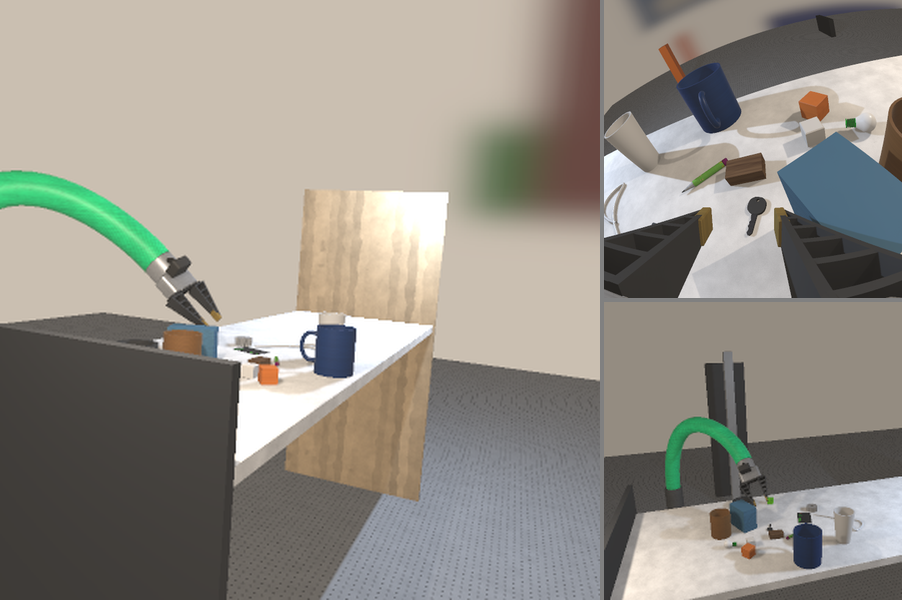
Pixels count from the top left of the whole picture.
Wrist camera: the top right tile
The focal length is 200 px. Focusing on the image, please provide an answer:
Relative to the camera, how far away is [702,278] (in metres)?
0.181

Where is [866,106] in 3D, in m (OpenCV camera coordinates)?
(0.182, -0.069, 0.274)

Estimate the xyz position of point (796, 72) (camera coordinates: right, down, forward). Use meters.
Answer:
(0.463, -0.833, 1.974)

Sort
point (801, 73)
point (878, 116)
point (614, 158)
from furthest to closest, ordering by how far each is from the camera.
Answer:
point (801, 73), point (614, 158), point (878, 116)

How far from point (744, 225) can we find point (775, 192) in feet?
0.182

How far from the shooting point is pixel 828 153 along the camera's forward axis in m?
0.136

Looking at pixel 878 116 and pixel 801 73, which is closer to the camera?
pixel 878 116

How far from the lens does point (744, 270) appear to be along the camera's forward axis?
17.7 centimetres

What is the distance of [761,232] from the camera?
0.201 m

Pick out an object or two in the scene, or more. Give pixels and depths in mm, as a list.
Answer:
- pen (706,174): 279 mm
- key (755,211): 218 mm
- block (745,169): 247 mm
- bulb (862,122): 228 mm

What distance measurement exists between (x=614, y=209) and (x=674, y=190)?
0.517ft

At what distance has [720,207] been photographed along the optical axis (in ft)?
0.795

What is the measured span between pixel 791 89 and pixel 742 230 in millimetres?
283

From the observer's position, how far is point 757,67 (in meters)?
2.406

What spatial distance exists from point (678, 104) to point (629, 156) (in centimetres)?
239.4

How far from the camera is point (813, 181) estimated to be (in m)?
0.126

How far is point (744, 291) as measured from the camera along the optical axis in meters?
0.160

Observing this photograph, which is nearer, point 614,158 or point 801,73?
point 614,158
